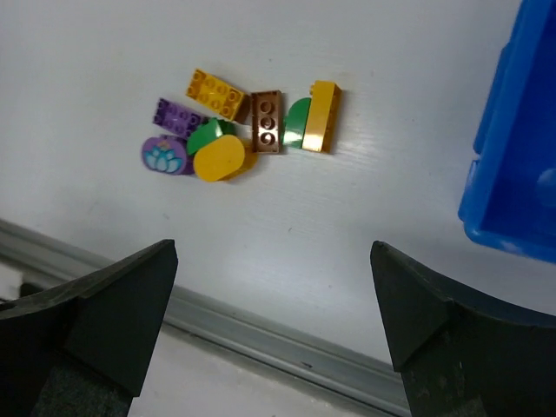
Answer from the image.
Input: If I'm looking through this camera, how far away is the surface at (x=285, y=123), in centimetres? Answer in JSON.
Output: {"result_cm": 35.6}
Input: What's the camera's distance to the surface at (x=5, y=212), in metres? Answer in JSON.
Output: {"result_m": 0.539}
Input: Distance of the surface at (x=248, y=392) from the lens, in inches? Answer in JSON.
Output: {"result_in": 15.8}
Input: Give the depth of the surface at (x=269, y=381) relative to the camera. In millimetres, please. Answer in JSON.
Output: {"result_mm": 391}
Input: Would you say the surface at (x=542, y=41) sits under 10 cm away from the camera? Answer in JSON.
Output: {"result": false}
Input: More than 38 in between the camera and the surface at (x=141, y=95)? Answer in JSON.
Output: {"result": false}
